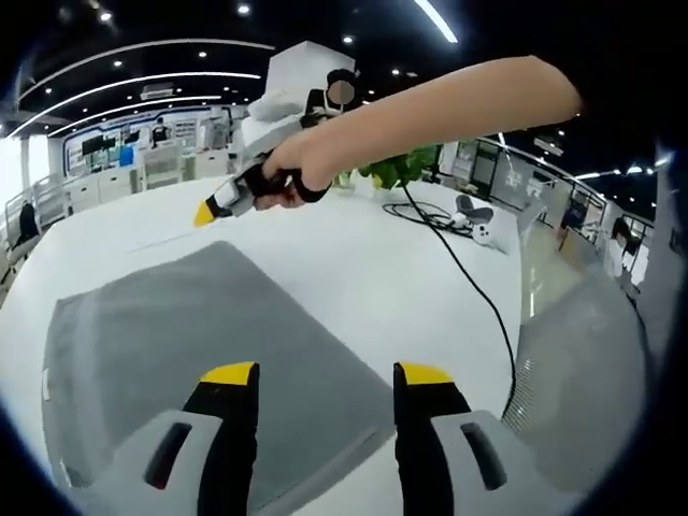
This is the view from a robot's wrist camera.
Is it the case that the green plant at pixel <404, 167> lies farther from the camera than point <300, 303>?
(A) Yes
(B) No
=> (A)
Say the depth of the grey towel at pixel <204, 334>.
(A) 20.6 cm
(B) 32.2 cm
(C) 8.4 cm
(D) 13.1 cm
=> (A)
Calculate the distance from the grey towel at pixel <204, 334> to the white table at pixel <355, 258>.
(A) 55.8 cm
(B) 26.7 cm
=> (B)
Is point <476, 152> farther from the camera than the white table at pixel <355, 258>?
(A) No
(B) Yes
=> (B)
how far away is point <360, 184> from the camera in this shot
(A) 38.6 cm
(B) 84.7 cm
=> (B)
